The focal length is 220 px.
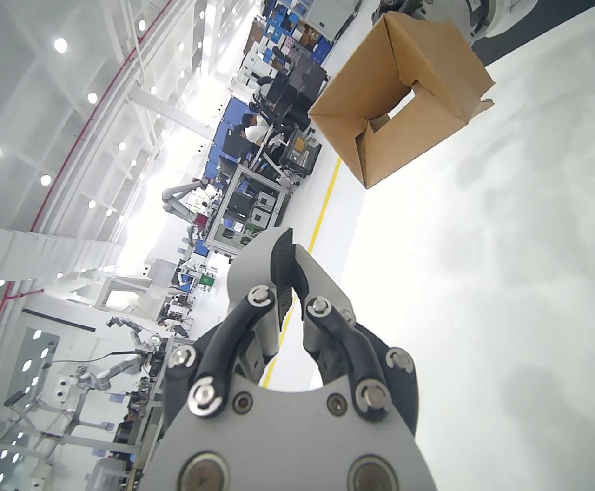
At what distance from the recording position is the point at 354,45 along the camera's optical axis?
10.958 feet

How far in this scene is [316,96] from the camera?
3.85 metres

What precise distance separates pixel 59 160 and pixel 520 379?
348.72 inches

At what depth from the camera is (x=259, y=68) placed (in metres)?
3.86

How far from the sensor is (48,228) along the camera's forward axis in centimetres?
556.3

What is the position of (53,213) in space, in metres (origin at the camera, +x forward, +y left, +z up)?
(5.626, 6.467, 0.945)

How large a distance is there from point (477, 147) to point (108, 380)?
3851 millimetres

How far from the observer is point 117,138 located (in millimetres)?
6761

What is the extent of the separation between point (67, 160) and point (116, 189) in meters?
1.66

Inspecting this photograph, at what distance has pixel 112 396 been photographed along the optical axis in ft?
16.83

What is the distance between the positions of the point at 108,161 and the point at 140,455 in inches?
311.55

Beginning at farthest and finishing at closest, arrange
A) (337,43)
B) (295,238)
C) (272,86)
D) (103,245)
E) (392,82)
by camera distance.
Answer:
1. (103,245)
2. (337,43)
3. (272,86)
4. (295,238)
5. (392,82)

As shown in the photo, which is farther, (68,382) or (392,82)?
(68,382)

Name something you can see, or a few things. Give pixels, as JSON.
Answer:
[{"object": "carton", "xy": [404, 75]}]

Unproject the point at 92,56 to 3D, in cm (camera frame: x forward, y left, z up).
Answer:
(499.5, 500.7, 485.0)

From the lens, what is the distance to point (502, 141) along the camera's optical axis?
1.073ft

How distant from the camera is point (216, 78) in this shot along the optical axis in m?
6.52

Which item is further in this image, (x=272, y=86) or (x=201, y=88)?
(x=201, y=88)
